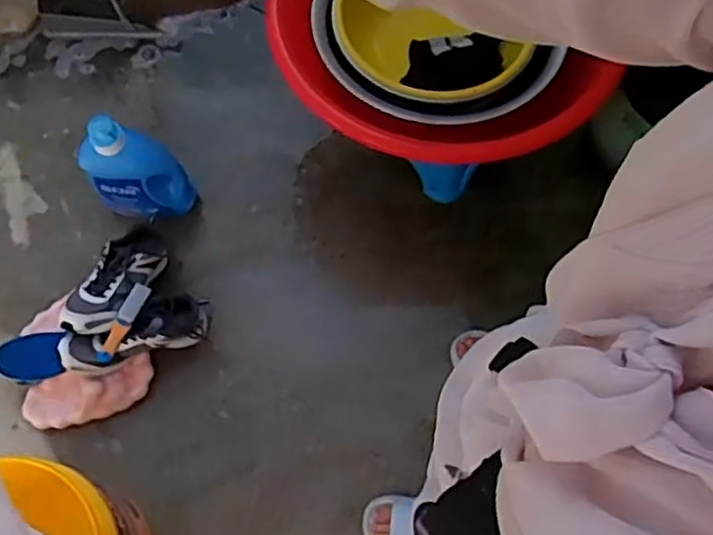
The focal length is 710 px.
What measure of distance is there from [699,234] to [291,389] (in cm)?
119.9

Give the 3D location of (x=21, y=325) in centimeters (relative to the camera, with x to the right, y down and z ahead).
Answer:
(-67.5, 11.6, 141.9)

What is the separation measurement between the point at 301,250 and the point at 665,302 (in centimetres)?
125.1

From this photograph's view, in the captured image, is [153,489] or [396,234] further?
[396,234]

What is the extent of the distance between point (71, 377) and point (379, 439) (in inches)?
23.70

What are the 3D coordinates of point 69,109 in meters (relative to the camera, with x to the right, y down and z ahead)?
(-0.687, -0.377, 1.649)

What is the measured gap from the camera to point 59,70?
1.686 metres

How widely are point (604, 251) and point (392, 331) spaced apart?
1.150 metres

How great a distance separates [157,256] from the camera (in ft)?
4.554

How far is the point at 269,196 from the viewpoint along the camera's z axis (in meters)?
1.573

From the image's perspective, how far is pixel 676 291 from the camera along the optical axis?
298mm

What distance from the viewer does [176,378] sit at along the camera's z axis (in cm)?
141.3

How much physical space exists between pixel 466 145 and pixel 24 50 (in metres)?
1.209

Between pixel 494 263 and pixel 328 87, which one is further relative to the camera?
pixel 494 263

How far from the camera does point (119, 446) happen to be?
1374mm

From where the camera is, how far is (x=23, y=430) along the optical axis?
138.1 centimetres

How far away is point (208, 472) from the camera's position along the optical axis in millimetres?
1376

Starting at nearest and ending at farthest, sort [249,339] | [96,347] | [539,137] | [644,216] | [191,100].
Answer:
[644,216]
[539,137]
[96,347]
[249,339]
[191,100]

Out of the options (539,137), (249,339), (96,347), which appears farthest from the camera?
(249,339)

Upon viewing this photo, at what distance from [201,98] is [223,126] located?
3.85 inches

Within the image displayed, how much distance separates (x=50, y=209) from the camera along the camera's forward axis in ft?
5.077

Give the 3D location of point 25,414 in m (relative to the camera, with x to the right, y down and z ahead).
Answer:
(-0.638, 0.282, 1.371)

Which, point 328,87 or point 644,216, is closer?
point 644,216
